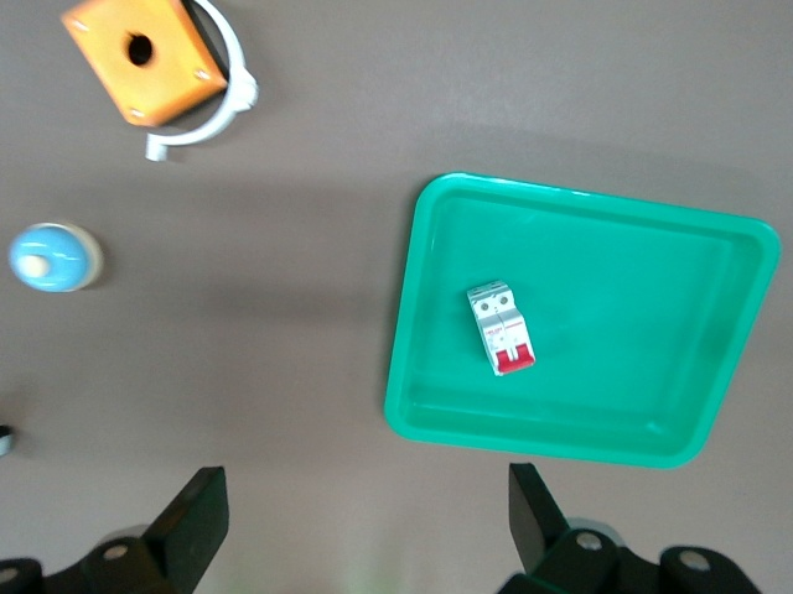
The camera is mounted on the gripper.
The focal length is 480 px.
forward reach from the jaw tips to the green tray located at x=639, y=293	30 cm
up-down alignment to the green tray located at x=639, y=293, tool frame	up 3 cm
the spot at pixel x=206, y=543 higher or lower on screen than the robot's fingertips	lower
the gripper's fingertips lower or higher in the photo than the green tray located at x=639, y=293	lower
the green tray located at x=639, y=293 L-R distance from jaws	right 25 cm
